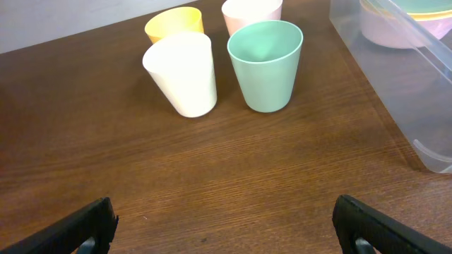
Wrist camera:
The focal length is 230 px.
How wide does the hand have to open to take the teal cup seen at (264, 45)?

6.6 centimeters.

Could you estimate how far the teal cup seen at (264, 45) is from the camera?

27.2 centimeters.

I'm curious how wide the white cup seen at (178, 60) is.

6.7 centimeters.

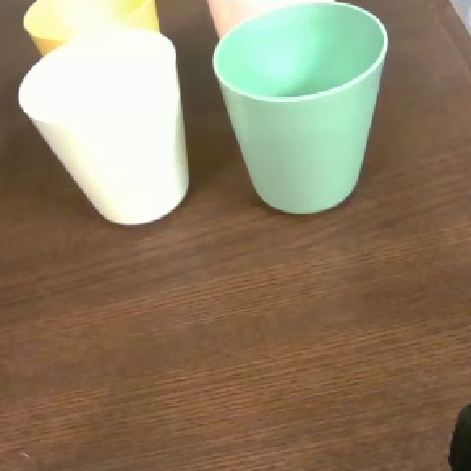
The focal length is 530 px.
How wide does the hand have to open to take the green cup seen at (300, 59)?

6.5 centimeters.

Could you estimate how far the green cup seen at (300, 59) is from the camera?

27.1 centimeters.

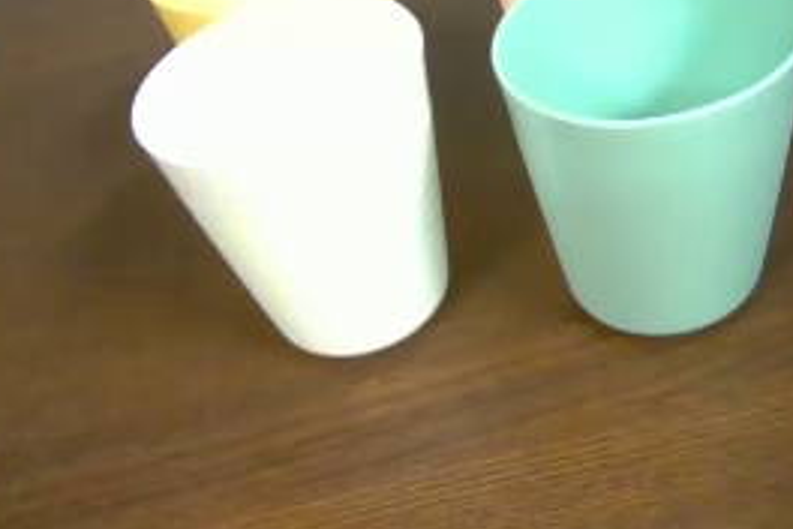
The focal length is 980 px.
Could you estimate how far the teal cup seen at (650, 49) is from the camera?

27.2 centimeters.

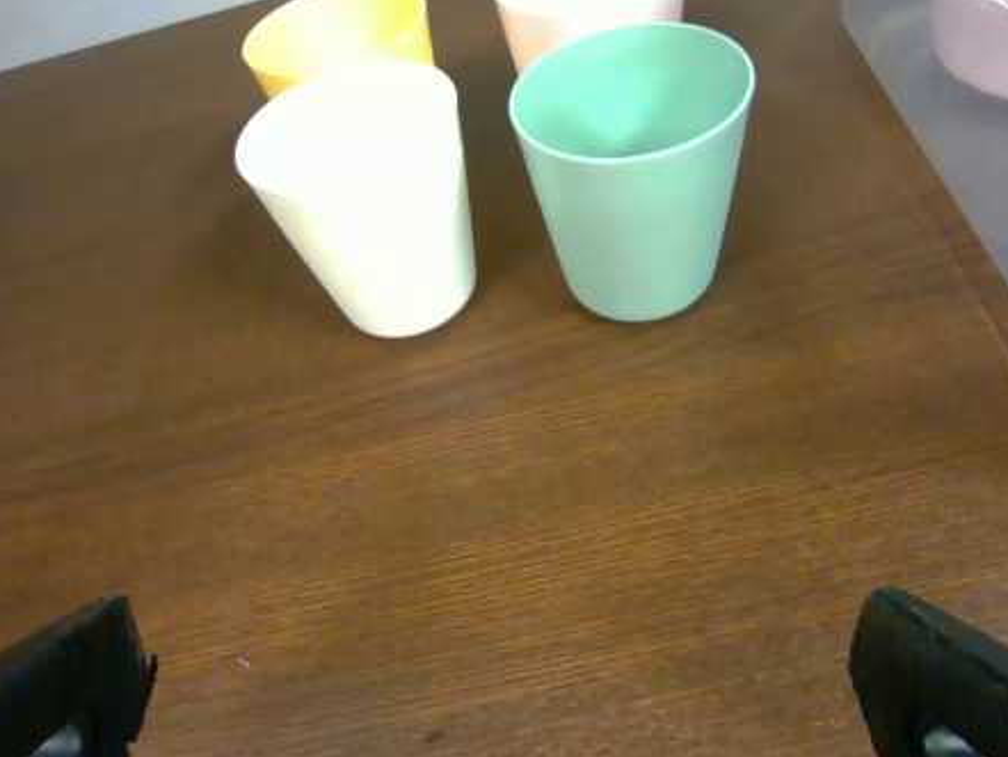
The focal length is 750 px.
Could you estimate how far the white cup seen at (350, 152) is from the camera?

28.1 centimeters.

